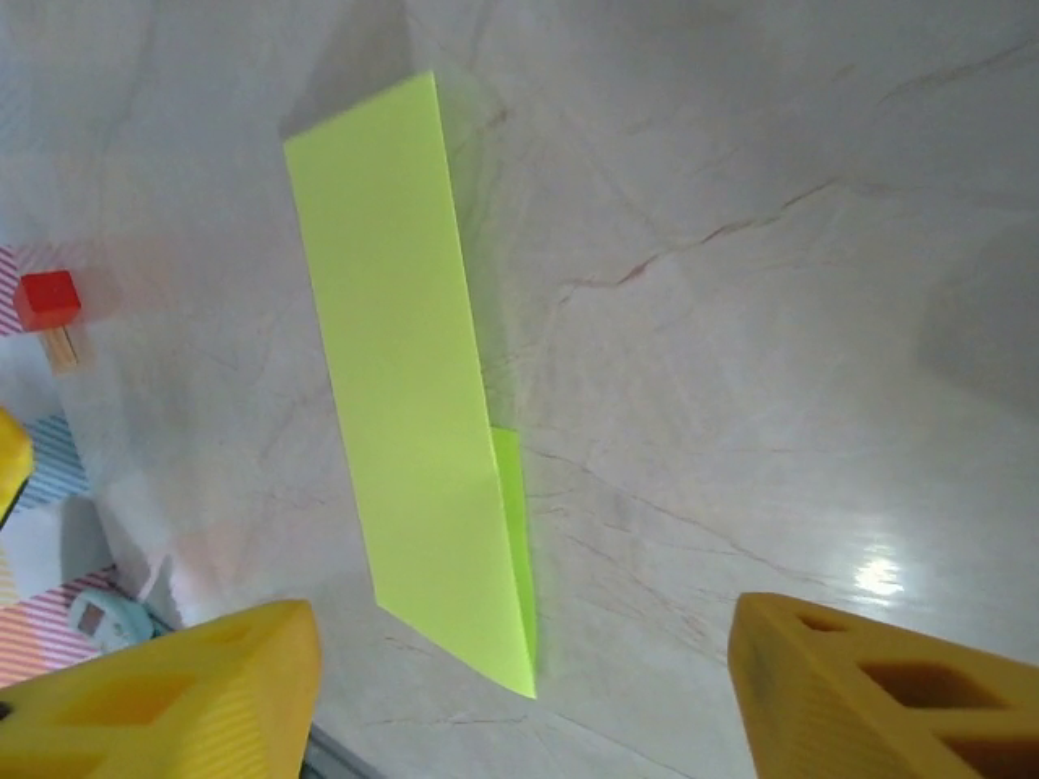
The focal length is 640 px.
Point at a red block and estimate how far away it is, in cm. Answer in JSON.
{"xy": [44, 296], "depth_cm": 45.8}
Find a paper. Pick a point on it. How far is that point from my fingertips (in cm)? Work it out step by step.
Where the fingertips would meet: at (522, 632), depth ≈ 9.3 cm
Paper: at (442, 520), depth ≈ 22.7 cm
Ahead = object depth - fingertip depth = 22.7 - 9.3 = 13.4 cm
Right of the fingertips ≈ -2.6 cm
Down from the fingertips ≈ 1.1 cm
Distance = sqrt(ahead^2 + right^2 + down^2) = sqrt(13.4^2 + (-2.6)^2 + 1.1^2) = 13.7 cm
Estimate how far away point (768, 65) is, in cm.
11.7
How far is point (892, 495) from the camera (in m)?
0.123
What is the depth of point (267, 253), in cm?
26.2
